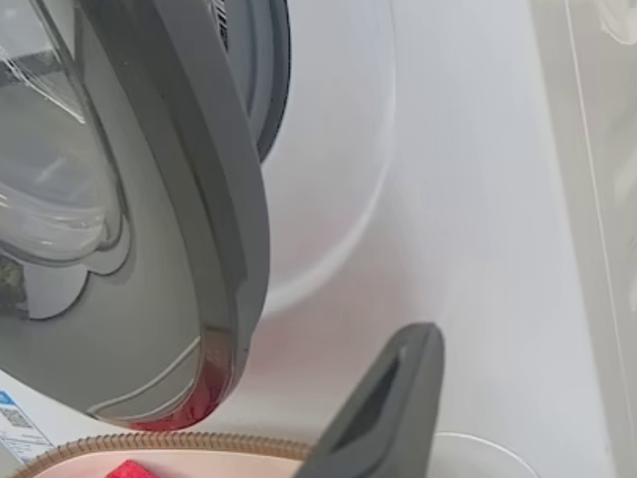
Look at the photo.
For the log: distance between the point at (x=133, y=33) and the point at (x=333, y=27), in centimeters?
13.3 cm
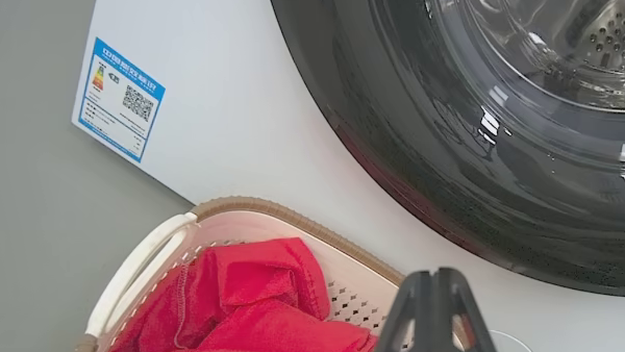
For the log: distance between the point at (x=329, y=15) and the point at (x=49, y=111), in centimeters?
34.1 cm
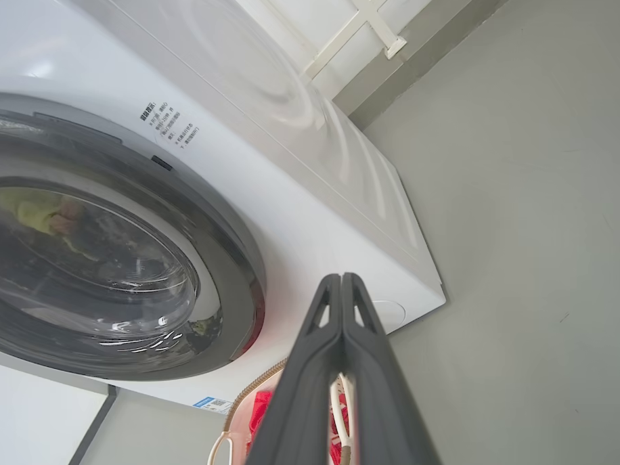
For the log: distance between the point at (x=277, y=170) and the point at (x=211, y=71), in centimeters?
12.8 cm
